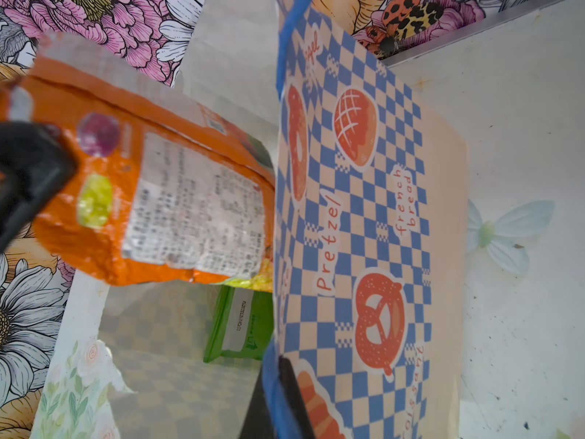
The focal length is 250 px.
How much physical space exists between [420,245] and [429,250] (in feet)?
0.065

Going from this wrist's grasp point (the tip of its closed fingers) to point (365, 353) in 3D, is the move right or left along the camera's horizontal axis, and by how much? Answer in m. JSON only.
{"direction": "right", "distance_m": 0.049}

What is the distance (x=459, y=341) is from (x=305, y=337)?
24.5 cm

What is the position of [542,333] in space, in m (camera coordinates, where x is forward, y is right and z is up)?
(0.263, 0.253, -0.108)

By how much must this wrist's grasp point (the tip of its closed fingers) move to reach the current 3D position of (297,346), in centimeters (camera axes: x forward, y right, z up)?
(1.4, 1.0, 0.3)

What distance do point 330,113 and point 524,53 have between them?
39.4 centimetres

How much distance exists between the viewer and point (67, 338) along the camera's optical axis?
578 millimetres

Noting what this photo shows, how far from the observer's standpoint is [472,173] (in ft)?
1.111

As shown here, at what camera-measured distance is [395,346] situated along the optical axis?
0.163m

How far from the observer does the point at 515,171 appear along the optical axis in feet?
1.053

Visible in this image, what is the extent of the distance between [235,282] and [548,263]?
0.341 meters

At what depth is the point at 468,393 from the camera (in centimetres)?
26.7

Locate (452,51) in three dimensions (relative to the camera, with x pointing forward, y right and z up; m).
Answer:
(0.408, 0.241, 0.239)

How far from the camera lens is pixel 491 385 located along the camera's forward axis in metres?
0.263

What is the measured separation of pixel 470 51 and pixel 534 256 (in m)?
0.290

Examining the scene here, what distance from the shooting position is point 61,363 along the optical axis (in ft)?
1.831

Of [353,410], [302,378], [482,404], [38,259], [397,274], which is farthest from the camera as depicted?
[38,259]

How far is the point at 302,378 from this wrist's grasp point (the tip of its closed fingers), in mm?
22

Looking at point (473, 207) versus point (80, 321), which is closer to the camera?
point (473, 207)

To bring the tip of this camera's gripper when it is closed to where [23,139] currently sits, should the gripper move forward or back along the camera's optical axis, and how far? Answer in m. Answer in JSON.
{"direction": "back", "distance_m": 0.028}

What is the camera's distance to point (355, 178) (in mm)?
153

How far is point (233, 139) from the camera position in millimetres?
118

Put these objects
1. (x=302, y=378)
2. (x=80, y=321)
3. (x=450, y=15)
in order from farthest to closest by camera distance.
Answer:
(x=80, y=321), (x=450, y=15), (x=302, y=378)

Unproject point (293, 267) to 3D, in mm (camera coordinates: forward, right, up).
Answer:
(111, 0, -21)

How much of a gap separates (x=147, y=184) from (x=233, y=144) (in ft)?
0.145

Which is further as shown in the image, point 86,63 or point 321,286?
point 321,286

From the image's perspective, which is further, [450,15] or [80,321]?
[80,321]
